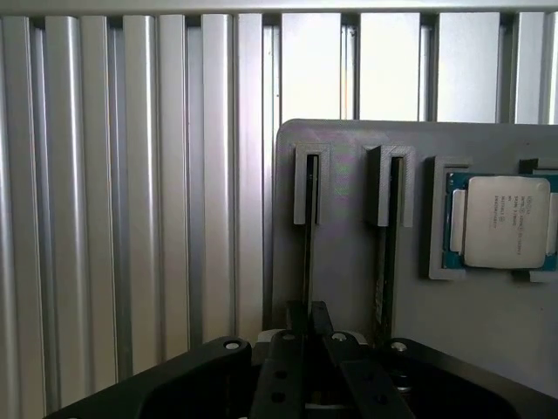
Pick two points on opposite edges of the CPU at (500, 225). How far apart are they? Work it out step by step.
True span ≈ 4.3 cm
Endpoints: (500, 269), (502, 176)
Apparent span = √((502 − 500)² + (269 − 176)²) = 93 px
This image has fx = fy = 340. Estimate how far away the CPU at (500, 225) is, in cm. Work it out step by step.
Depth = focal length × true span / apparent span = 340 × 4.3 / 93 = 15.7 cm
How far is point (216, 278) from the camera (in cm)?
18.0
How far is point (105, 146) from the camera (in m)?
0.18
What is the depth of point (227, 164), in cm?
17.8
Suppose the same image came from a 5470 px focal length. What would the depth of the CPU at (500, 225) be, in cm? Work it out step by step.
Depth = focal length × true span / apparent span = 5470 × 4.3 / 93 = 252.9 cm
